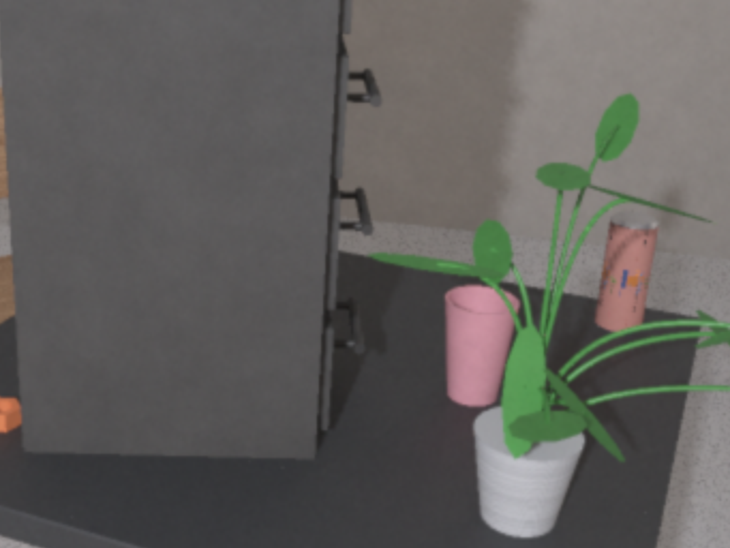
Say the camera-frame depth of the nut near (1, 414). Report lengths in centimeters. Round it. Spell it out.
One hundred centimetres

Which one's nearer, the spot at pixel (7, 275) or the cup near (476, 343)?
The cup near (476, 343)

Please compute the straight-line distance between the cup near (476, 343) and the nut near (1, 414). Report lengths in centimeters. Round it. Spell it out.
Forty-five centimetres

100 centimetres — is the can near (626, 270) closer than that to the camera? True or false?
False

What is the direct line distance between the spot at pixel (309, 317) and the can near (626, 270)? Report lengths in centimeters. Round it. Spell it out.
Forty-six centimetres

